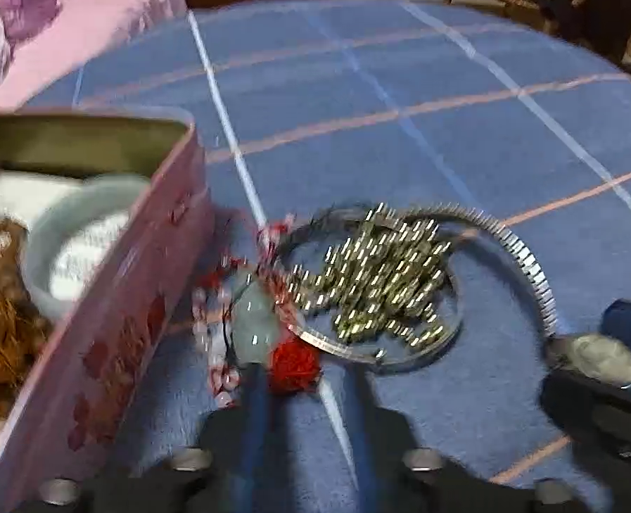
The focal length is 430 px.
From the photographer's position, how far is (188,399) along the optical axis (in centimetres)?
13.1

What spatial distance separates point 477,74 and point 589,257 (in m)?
0.155

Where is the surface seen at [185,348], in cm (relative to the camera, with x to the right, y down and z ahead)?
(-4.5, 3.2, 14.3)

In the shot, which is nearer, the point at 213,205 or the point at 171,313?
the point at 171,313

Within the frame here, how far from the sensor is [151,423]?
12.5cm

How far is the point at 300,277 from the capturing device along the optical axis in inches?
6.19

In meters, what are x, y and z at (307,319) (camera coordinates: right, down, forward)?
(-0.003, 0.022, 0.148)

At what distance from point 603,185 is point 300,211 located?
163 mm

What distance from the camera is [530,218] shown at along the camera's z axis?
18.0 cm

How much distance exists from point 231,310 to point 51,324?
0.067 m

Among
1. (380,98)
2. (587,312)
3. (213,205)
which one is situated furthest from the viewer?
(380,98)

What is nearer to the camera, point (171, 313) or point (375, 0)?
point (171, 313)

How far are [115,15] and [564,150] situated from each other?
105.4cm

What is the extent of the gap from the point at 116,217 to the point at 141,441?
0.102 meters

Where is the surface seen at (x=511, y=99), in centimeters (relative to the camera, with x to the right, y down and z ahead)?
(12.4, -9.9, 24.1)

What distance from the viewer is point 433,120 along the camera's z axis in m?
0.226

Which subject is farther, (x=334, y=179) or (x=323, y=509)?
(x=334, y=179)

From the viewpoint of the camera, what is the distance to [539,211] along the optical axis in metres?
0.182

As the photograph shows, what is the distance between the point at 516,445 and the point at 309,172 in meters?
0.145

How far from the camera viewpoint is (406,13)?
32.1cm

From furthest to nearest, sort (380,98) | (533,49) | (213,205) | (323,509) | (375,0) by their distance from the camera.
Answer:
(375,0), (533,49), (380,98), (213,205), (323,509)

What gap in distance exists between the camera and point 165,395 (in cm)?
13.1

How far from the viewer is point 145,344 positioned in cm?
13.4
